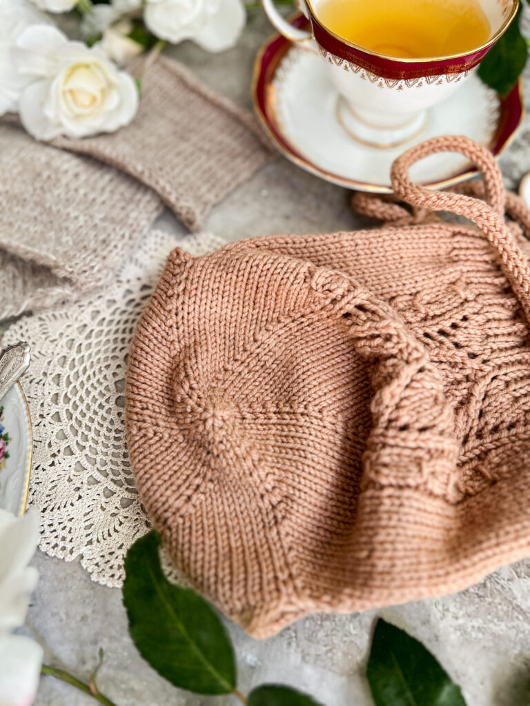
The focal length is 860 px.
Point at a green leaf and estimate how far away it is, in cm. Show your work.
Pixel: (174, 624)
Edges: (128, 551), (218, 693)
Size in the image = sqrt((218 - 128)^2 + (693 - 551)^2) = 168 px
True size: about 6.4 cm
Distance from the camera = focal length * true size / size in the image = 860 * 6.4 / 168 = 32.8 cm
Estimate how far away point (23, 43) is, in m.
0.432
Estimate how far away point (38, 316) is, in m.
0.415
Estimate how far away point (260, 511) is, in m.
0.345
